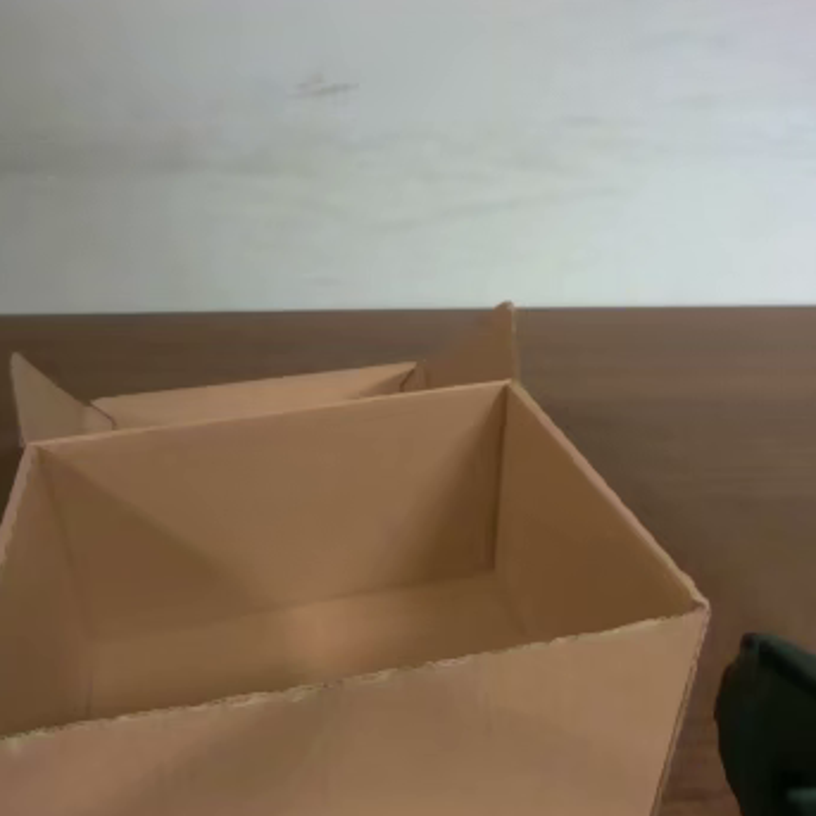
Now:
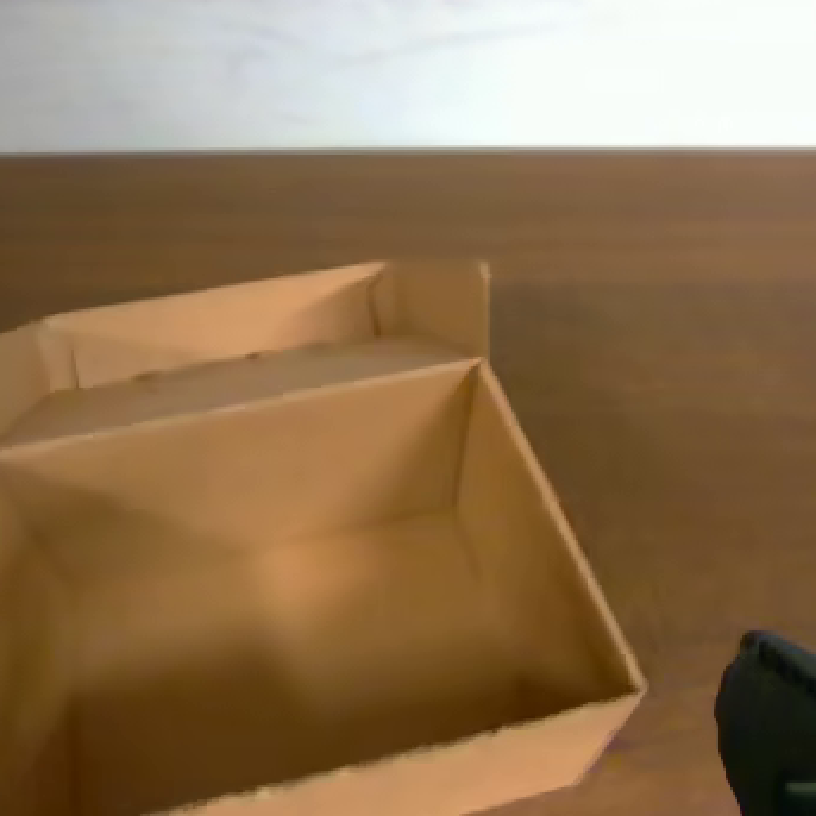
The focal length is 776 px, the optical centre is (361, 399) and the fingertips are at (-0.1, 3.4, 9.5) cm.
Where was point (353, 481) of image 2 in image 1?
[388, 521]
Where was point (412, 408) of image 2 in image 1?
[447, 430]
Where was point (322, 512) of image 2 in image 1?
[354, 562]
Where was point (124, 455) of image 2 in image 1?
[163, 456]
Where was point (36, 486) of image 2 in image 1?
[74, 483]
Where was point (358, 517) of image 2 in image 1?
[392, 573]
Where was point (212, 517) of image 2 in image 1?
[243, 551]
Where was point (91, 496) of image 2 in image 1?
[125, 504]
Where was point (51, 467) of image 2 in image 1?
[90, 464]
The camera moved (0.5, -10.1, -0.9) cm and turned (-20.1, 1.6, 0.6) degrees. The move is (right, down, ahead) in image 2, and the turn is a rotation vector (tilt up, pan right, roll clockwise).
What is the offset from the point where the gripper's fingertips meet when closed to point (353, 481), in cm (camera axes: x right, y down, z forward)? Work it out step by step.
In image 1: (388, 521)
Lens distortion: small
Without the rotation = (388, 521) rotated by (20.1, -1.6, -0.6) degrees = (366, 246)
Parallax in y = 246 - 481 = -235 px
Pixels from centre = 246 - 399 = -153 px
Depth = (focal length · move down - pixels from centre · move ahead) / parallax = (776 · (-10.1) - (-153) · (-0.9)) / (-235) = (-7837.6 - 137.7) / (-235) = -7975.3 / (-235) = 33.9 cm
Right of the camera = (x - centre x) · depth / focal length = (353 - 361) · 33.9 / 776 = -0.3 cm
Down from the camera = (y - centre y) · depth / focal length = (481 - 399) · 33.9 / 776 = 3.6 cm
From the fingertips = (right, down, depth) - fingertips = (-0.3, 3.6, 33.9) - (-0.1, 3.4, 9.5) = (-0.2, 0.2, 24.4) cm
Would the fingertips close on that exact spot? no
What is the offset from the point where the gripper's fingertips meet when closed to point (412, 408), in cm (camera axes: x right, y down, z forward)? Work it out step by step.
In image 1: (447, 430)
Lens distortion: small
Without the rotation = (447, 430) rotated by (20.1, -1.6, -0.6) degrees = (427, 149)
Parallax in y = 149 - 408 = -259 px
Pixels from centre = 149 - 399 = -250 px
Depth = (focal length · move down - pixels from centre · move ahead) / parallax = (776 · (-10.1) - (-250) · (-0.9)) / (-259) = (-7837.6 - 225) / (-259) = -8062.6 / (-259) = 31.1 cm
Right of the camera = (x - centre x) · depth / focal length = (412 - 361) · 31.1 / 776 = 2.0 cm
Down from the camera = (y - centre y) · depth / focal length = (408 - 399) · 31.1 / 776 = 0.4 cm
From the fingertips = (right, down, depth) - fingertips = (2.0, 0.4, 31.1) - (-0.1, 3.4, 9.5) = (2.1, -3.0, 21.6) cm
Would the fingertips close on that exact spot? no
